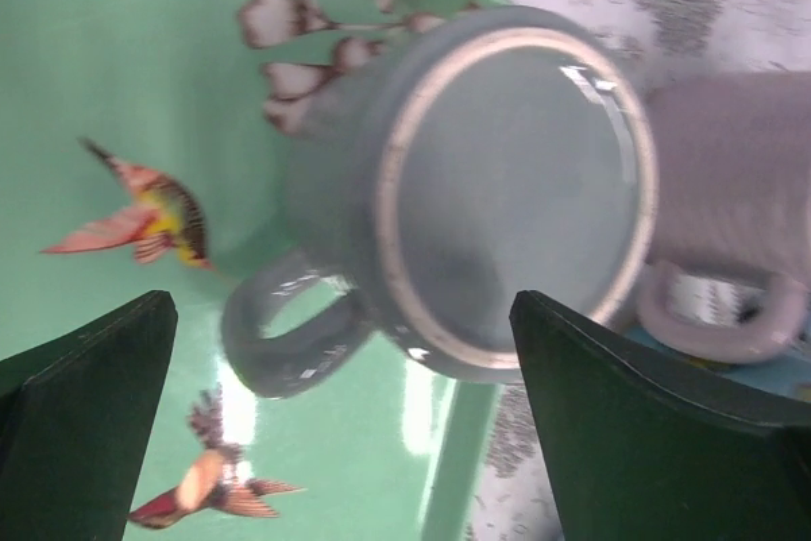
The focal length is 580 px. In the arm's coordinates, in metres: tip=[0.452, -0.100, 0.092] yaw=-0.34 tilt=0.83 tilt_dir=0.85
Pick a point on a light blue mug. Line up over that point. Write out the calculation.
Light blue mug: pixel (472, 186)
Spot straight below the gripper: (346, 296)
Error right in the picture ≈ 0.029 m
Error up in the picture ≈ 0.028 m
Picture right, in the arm's axes = (cos(yaw), sin(yaw)) = (cos(-0.34), sin(-0.34)) = (0.943, -0.333)
Picture up, in the arm's axes = (-sin(yaw), cos(yaw)) = (0.333, 0.943)
Move = error right × picture right + error up × picture up = 0.029 × (0.943, -0.333) + 0.028 × (0.333, 0.943) = (0.037, 0.017) m
Goal = tip + move = (0.452, -0.100) + (0.037, 0.017) = (0.489, -0.083) m
Length of the move = √(0.037² + 0.017²) = 0.041 m
Lined up before the move (within 0.02 m)? 0.041 ≥ 0.02, so no
